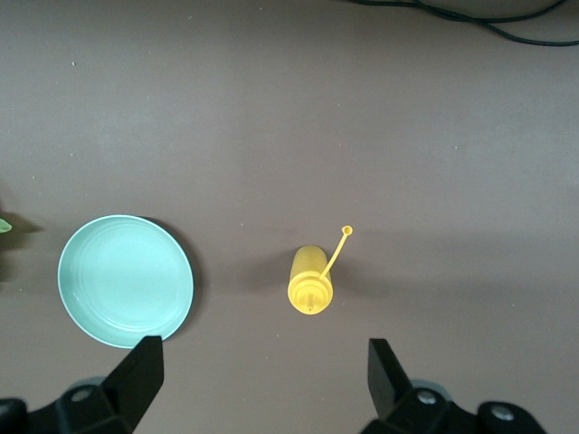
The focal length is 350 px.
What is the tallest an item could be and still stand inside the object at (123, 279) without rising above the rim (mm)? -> 20 mm
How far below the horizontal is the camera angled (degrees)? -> 82°
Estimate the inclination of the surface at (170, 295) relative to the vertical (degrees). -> 81°
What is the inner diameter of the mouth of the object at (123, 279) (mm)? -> 187 mm
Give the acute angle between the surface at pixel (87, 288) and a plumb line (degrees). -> 79°
